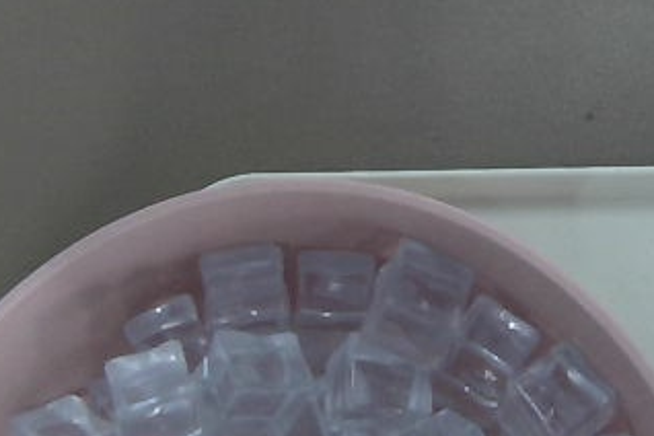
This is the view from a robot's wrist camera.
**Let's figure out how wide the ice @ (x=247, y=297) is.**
The estimated width of the ice @ (x=247, y=297) is 0.9 in.

